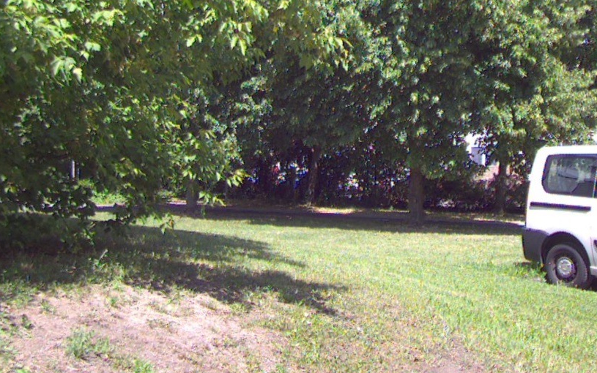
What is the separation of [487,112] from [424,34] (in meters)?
2.22

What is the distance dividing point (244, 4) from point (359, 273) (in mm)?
3857

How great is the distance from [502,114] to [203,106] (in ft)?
26.9

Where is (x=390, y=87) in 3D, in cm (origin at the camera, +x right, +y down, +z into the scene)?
(210, -221, 1677)

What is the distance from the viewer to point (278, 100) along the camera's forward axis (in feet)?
69.6

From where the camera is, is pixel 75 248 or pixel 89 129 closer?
pixel 89 129

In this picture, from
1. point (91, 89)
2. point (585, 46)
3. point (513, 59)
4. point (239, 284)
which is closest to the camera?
point (239, 284)

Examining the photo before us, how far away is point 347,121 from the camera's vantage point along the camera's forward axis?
18.0 m

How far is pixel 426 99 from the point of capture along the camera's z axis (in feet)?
55.4

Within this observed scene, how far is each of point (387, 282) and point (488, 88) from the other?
10.9 metres

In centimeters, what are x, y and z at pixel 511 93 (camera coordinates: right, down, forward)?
(493, -209, 1704)

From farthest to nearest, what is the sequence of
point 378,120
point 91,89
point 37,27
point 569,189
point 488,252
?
point 378,120, point 488,252, point 569,189, point 91,89, point 37,27

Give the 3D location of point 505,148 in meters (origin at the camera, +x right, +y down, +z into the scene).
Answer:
(4.82, -0.86, 17.11)

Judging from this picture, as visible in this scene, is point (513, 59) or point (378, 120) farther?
point (378, 120)

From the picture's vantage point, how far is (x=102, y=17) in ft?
15.1

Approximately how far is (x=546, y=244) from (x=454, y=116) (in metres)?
6.93

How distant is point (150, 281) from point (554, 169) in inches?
271

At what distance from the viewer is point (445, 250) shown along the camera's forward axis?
1239 cm

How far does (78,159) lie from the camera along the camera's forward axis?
6.10 m

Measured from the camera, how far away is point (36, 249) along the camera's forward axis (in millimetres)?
5844

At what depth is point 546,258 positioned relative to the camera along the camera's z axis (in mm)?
10214

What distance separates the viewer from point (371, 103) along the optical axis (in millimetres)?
16825
